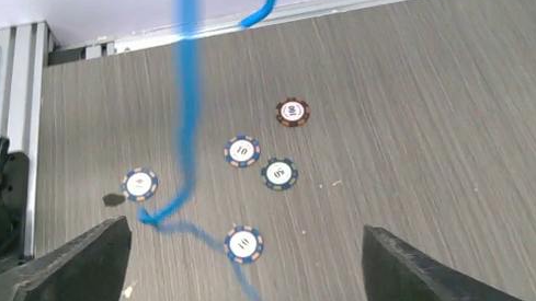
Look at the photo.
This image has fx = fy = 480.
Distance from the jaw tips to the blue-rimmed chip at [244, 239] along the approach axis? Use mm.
184 mm

